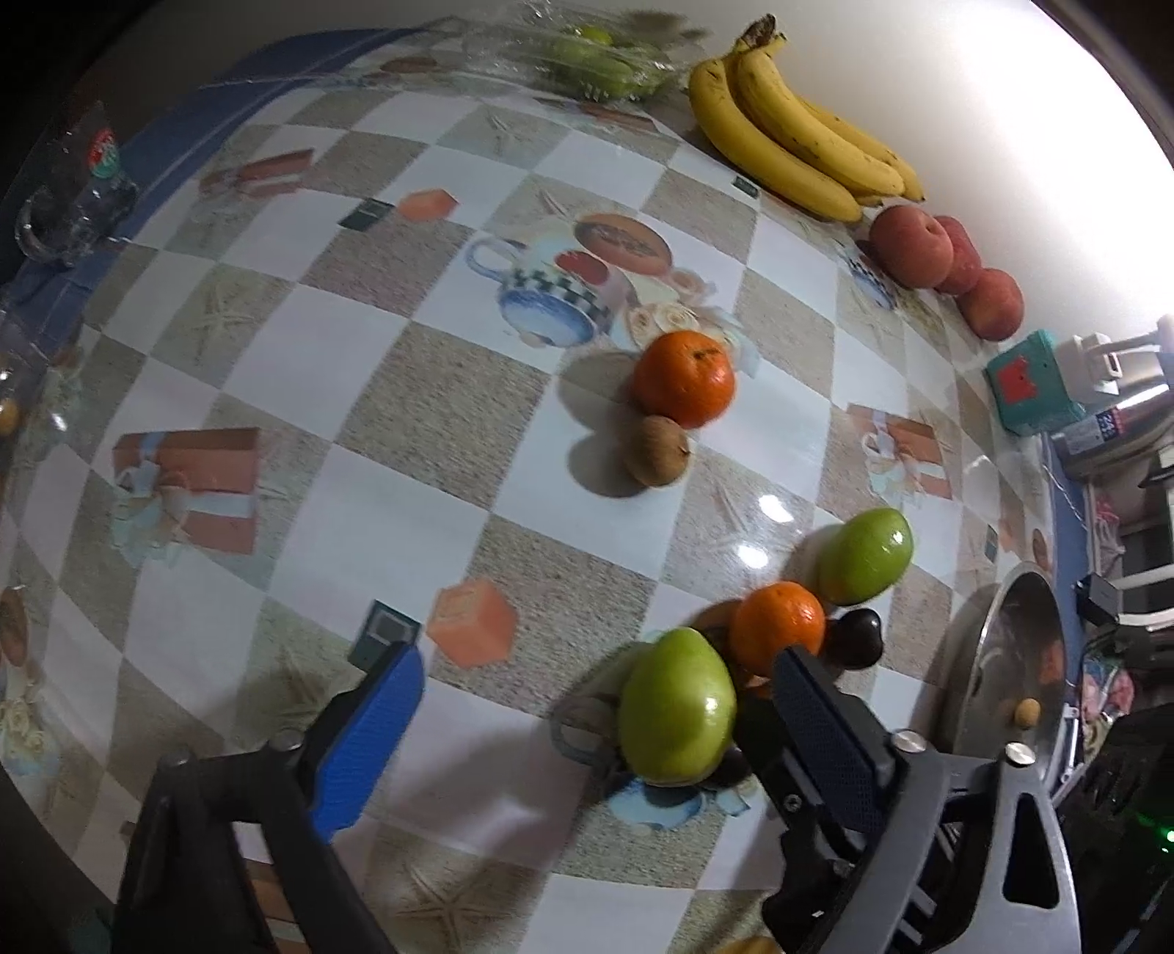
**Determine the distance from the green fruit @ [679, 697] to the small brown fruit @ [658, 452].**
~82 mm.

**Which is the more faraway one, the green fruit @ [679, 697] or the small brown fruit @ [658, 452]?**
The small brown fruit.

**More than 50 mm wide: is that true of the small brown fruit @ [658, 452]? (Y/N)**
N.

